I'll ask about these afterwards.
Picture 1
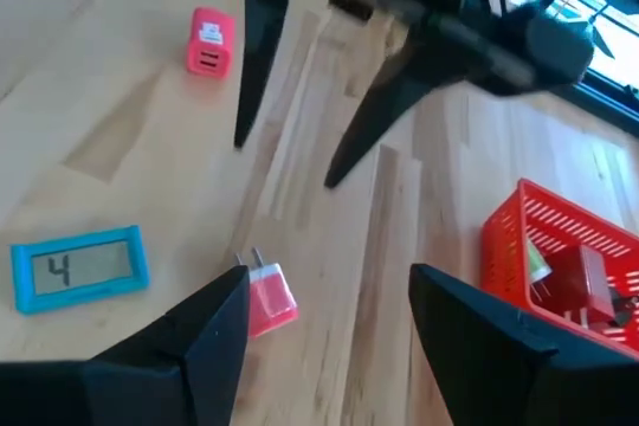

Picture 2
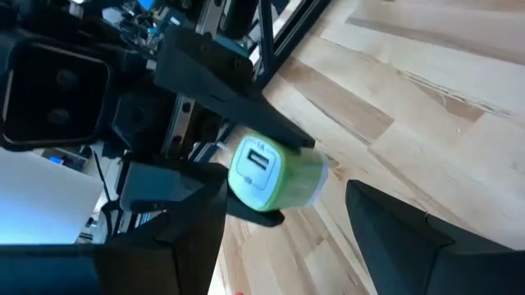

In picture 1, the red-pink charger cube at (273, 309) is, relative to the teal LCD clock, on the right.
